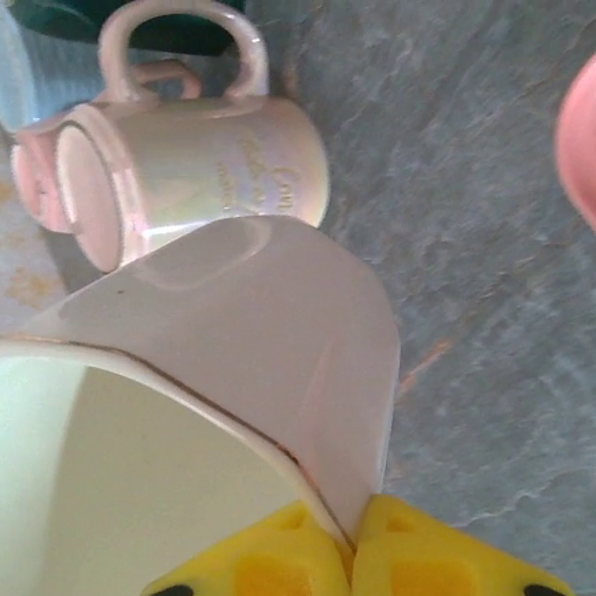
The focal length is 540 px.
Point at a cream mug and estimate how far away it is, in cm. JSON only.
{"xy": [153, 168], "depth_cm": 22.8}
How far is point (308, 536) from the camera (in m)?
0.075
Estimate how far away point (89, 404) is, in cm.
11.7
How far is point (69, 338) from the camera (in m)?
0.072
